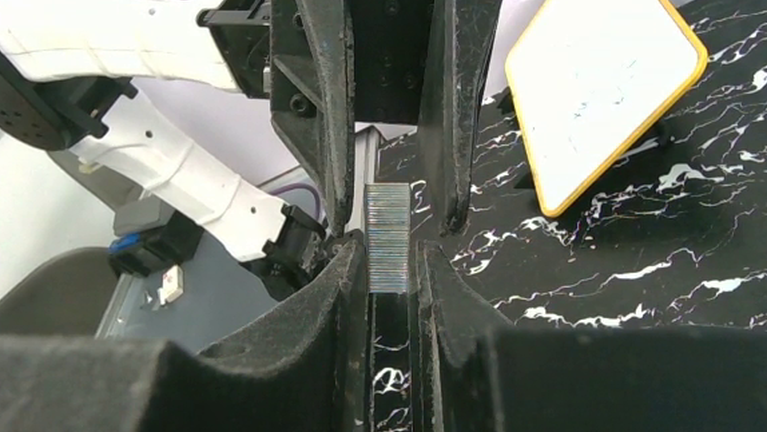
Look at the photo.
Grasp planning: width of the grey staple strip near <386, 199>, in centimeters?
~1.2cm
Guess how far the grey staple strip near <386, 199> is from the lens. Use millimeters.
~148mm
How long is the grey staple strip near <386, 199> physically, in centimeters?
~3.1cm
